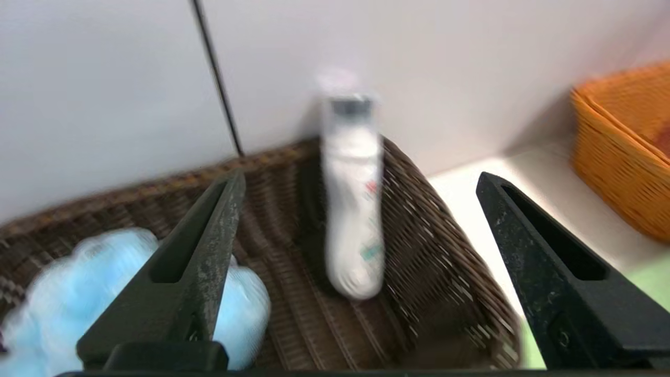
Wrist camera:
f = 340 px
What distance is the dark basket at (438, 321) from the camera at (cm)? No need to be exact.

23 cm.

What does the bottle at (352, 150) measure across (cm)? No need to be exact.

4 cm.

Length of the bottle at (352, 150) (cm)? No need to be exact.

16 cm.

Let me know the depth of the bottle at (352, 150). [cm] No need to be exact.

23 cm.

